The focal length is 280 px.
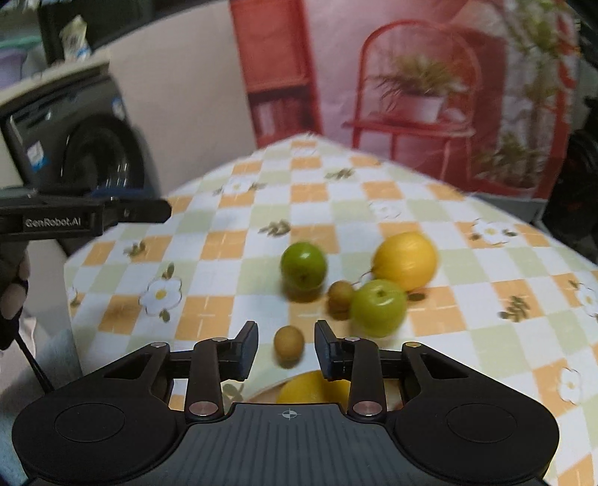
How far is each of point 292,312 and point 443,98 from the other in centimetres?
82.3

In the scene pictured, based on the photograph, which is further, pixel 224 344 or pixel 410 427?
pixel 224 344

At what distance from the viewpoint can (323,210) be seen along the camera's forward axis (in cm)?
36.8

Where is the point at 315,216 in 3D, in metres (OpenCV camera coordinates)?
(0.037, -0.059, 0.360)

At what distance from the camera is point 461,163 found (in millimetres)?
785

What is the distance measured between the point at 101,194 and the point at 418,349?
0.784ft

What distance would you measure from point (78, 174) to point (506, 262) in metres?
1.38

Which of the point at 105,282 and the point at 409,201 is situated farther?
the point at 409,201

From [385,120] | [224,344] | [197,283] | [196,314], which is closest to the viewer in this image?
[224,344]

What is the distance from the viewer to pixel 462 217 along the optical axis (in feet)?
1.07

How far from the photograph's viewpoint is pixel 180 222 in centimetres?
39.1

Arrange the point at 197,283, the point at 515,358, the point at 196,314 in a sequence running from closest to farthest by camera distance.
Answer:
the point at 515,358 < the point at 196,314 < the point at 197,283

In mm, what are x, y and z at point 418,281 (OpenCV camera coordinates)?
(116, 18, 227)

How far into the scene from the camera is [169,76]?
90.7 centimetres

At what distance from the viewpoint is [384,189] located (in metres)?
0.39

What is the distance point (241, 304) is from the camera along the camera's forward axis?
26.9 centimetres

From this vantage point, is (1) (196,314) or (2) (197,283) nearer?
(1) (196,314)

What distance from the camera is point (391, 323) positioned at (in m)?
0.20

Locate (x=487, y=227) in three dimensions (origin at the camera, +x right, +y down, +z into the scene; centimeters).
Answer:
(27.6, -4.7, 30.8)

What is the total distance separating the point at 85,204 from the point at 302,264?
7.06 inches

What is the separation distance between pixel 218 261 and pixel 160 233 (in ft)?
0.43

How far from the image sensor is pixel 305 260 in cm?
24.7

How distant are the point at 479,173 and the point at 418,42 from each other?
51.0 cm
